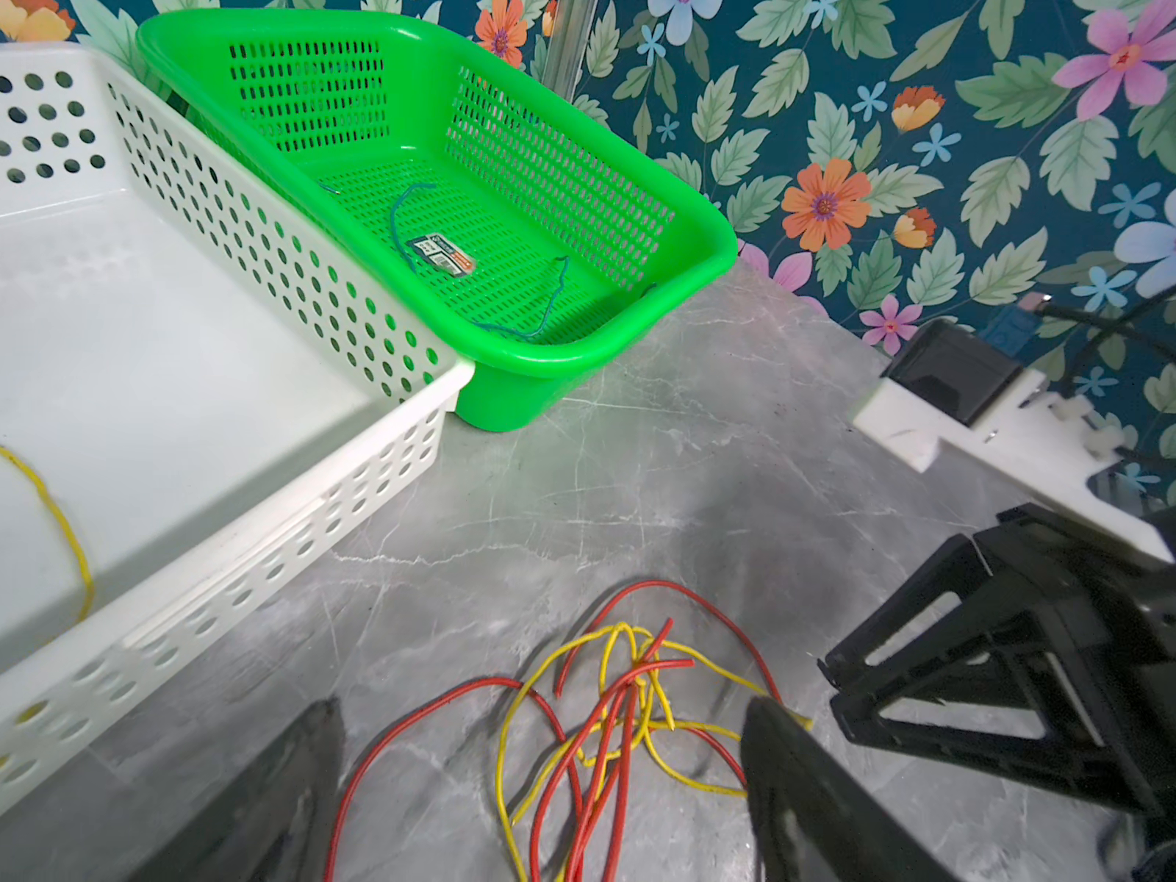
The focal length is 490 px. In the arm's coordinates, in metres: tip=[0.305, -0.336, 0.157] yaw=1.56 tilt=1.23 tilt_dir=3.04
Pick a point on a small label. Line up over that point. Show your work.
Small label: at (436, 249)
Spot straight below the gripper: (467, 831)
Gap right in the picture ≈ -0.071 m
Gap up in the picture ≈ 0.370 m
Picture right, in the arm's axes = (cos(yaw), sin(yaw)) = (cos(1.56), sin(1.56)) = (0.011, 1.000)
Picture up, in the arm's axes = (-sin(yaw), cos(yaw)) = (-1.000, 0.011)
Move = gap right × picture right + gap up × picture up = -0.071 × (0.011, 1.000) + 0.370 × (-1.000, 0.011) = (-0.371, -0.067) m
Goal = tip + move = (0.305, -0.336) + (-0.371, -0.067) = (-0.066, -0.403) m
Distance to move = √((-0.371)² + (-0.067)²) = 0.377 m
Lined up before the move (within 0.02 m)? 0.377 ≥ 0.02, so no
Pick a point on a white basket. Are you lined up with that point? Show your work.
White basket: at (117, 310)
Spot straight below the gripper: (467, 831)
Gap right in the picture ≈ -0.240 m
Gap up in the picture ≈ 0.231 m
Picture right, in the arm's axes = (cos(yaw), sin(yaw)) = (cos(1.56), sin(1.56)) = (0.011, 1.000)
Picture up, in the arm's axes = (-sin(yaw), cos(yaw)) = (-1.000, 0.011)
Move = gap right × picture right + gap up × picture up = -0.240 × (0.011, 1.000) + 0.231 × (-1.000, 0.011) = (-0.234, -0.237) m
Goal = tip + move = (0.305, -0.336) + (-0.234, -0.237) = (0.071, -0.573) m
Distance to move = √((-0.234)² + (-0.237)²) = 0.333 m
Lined up (within 0.02 m)? 0.333 ≥ 0.02, so no
